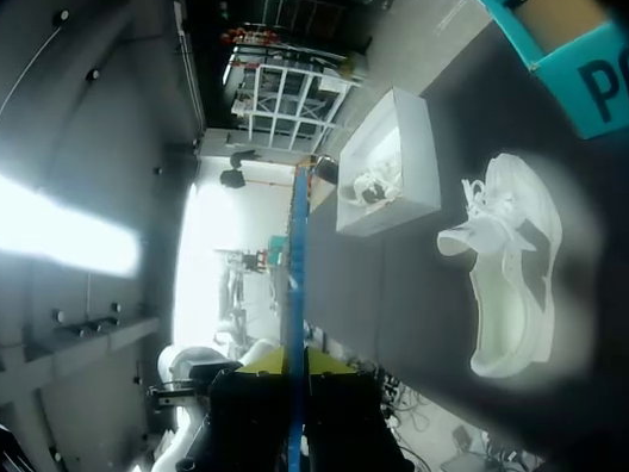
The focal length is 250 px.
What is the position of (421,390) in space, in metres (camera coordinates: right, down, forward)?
(0.227, 0.312, 0.415)

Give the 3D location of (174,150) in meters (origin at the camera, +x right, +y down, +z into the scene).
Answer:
(-2.842, -1.815, 4.406)

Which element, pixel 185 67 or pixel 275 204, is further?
pixel 275 204

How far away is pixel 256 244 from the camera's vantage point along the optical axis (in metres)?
4.463

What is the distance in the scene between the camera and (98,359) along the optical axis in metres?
2.077

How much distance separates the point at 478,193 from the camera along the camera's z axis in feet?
0.856

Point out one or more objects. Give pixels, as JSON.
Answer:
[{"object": "insole", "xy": [297, 277]}]

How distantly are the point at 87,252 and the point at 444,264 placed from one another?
3471 mm

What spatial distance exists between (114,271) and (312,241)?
3178 millimetres

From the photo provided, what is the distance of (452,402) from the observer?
0.326 metres

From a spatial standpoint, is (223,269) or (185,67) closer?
(223,269)

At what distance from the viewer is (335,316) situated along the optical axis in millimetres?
990

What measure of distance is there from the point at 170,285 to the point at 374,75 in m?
4.556

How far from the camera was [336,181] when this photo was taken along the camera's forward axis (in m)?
1.362

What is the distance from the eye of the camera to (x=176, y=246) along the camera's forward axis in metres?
4.045

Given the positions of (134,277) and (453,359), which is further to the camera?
(134,277)

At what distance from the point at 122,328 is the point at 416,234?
3.929 m

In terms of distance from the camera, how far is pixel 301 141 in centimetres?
492.6
